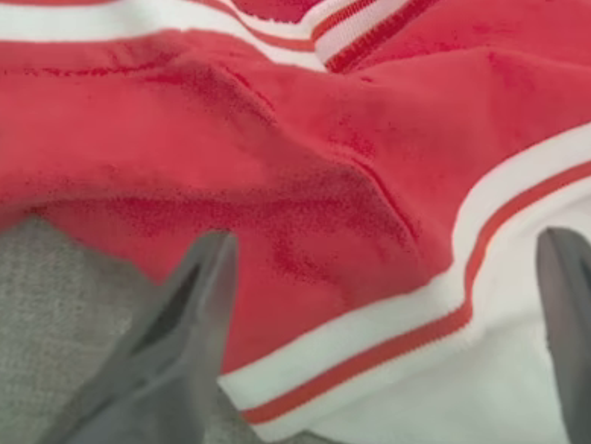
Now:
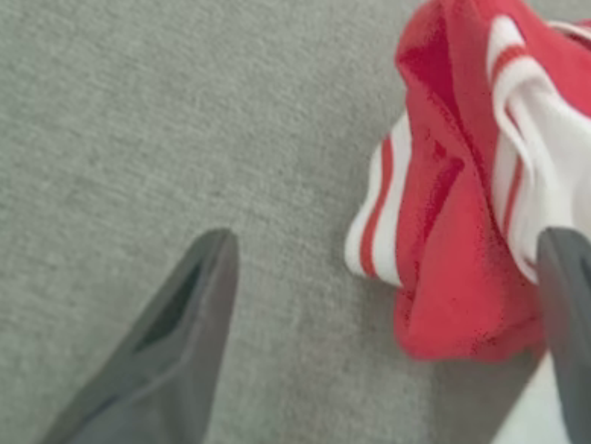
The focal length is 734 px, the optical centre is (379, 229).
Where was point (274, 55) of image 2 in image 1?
out of view
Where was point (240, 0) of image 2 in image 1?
out of view
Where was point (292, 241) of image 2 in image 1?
out of view
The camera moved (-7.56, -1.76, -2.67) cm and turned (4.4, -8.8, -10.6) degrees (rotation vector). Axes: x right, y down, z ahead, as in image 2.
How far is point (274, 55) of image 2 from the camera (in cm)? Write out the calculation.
In image 1: out of view, so can't triangulate
Estimated depth: about 20.4 cm
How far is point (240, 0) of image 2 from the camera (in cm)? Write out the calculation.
In image 1: out of view, so can't triangulate
Estimated depth: about 21.0 cm
